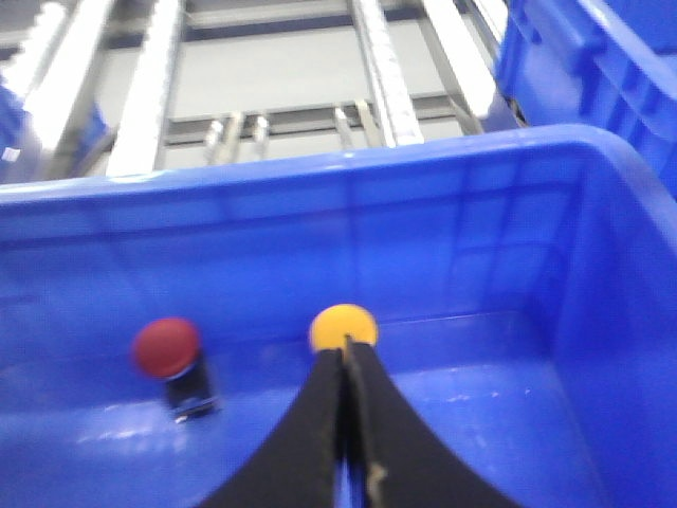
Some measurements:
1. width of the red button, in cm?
A gripper closing on the red button needs an opening of about 3.9 centimetres.
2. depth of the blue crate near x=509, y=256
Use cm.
The distance from the camera to the blue crate near x=509, y=256 comes out to 34.5 centimetres.
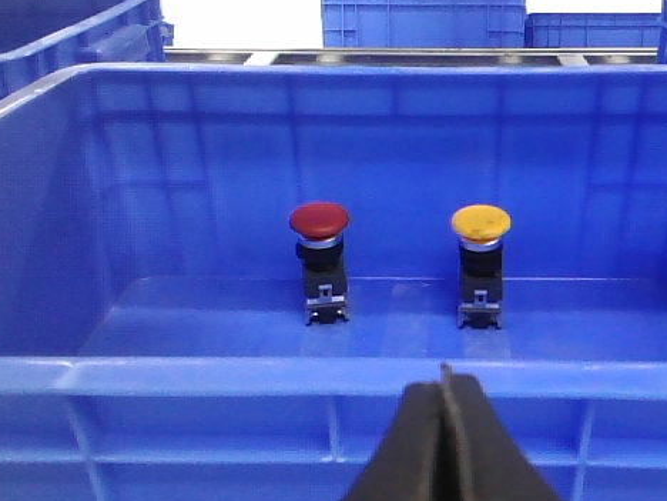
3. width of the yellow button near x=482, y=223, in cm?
A gripper closing on the yellow button near x=482, y=223 needs an opening of about 3.7 centimetres.
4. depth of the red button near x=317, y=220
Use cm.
The distance from the camera to the red button near x=317, y=220 comes out to 45.4 centimetres.
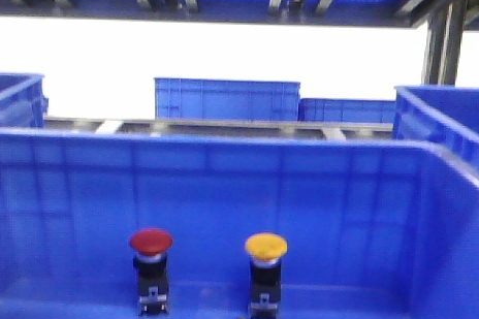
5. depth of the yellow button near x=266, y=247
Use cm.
The distance from the camera to the yellow button near x=266, y=247 comes out to 45.8 centimetres.
